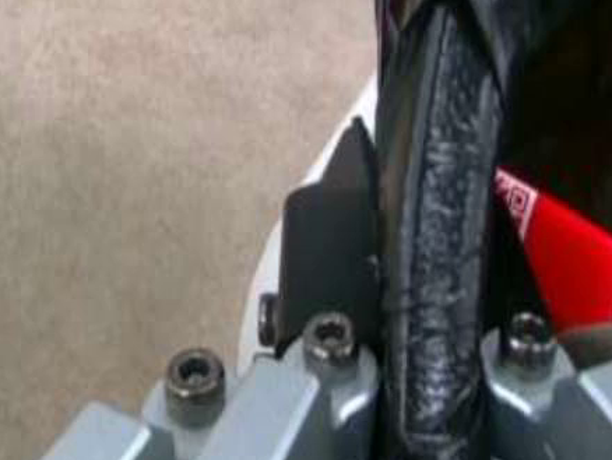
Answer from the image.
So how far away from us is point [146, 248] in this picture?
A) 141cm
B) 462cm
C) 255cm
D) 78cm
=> D)
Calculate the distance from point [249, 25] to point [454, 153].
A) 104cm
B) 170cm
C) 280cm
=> A)
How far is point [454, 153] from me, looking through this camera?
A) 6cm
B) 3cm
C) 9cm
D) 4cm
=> C)
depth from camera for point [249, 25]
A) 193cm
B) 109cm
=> B)
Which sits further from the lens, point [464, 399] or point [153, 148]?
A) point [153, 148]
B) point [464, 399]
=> A)
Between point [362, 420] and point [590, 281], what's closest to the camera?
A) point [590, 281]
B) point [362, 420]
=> B)
